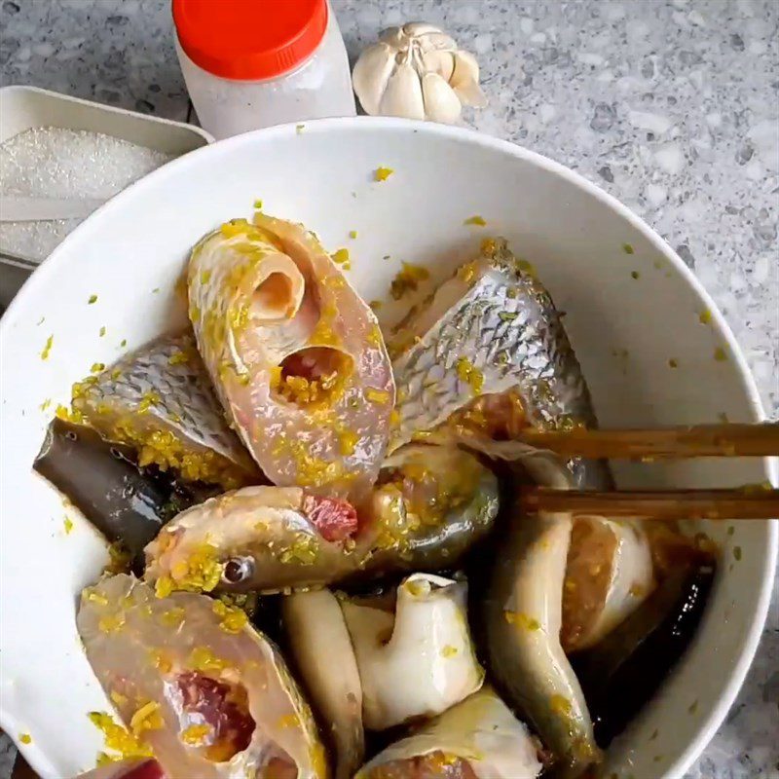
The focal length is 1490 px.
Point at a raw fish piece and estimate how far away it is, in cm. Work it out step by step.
Pixel: (330, 530)
Opposite edges: (149, 565), (497, 498)
Size in the image = √((497 − 149)² + (565 − 498)²) = 354 px
Real size ≈ 11.9 cm
Depth = focal length × real size / size in the image = 1490 × 11.9 / 354 = 50.1 cm
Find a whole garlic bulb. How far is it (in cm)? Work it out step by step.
Pixel: (417, 75)
Opposite edges: (354, 69), (478, 81)
Size in the image = √((478 − 354)² + (81 − 69)²) = 125 px
Real size ≈ 4.8 cm
Depth = focal length × real size / size in the image = 1490 × 4.8 / 125 = 57.2 cm
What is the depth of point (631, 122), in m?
0.605
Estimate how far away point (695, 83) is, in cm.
61.0
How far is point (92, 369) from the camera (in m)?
0.508
